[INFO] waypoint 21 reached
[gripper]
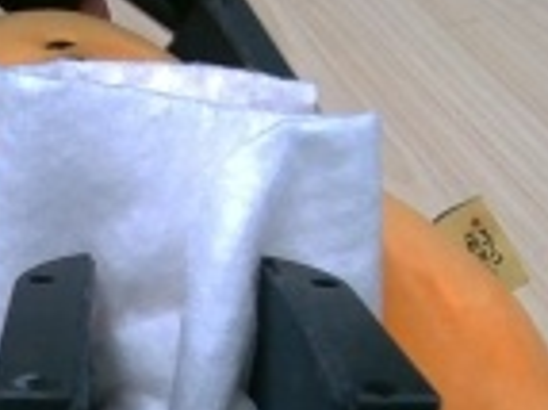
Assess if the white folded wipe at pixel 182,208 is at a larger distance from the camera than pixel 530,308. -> no
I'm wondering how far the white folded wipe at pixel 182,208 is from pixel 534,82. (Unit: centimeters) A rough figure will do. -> roughly 25 cm
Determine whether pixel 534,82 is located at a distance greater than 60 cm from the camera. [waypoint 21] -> no
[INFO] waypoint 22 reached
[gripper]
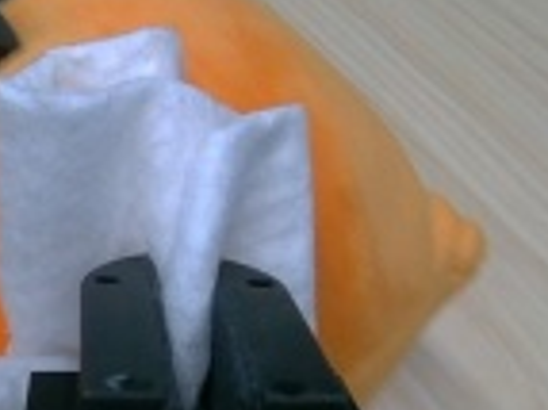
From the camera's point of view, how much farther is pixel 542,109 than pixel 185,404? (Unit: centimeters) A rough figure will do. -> roughly 22 cm
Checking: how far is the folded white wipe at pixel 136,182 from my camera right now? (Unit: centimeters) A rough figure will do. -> roughly 11 cm
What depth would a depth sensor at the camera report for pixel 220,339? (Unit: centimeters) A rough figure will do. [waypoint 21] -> roughly 9 cm
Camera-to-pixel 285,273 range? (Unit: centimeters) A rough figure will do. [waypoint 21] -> roughly 10 cm
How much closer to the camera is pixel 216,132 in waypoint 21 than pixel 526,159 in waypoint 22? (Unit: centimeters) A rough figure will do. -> 19 cm
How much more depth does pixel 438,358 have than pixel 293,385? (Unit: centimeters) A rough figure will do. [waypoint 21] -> roughly 4 cm
